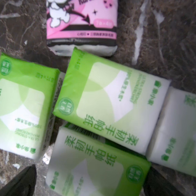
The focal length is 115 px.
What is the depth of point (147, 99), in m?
0.08
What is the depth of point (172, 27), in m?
0.10
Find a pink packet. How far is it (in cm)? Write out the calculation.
Location: (80, 26)
Edge pixels: (46, 28), (116, 28)
Apparent size = 116 - 46 = 70 px
Real size ≈ 5.1 cm
Distance from the camera = focal length * real size / apparent size = 115 * 5.1 / 70 = 8.4 cm
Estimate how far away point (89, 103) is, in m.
0.08
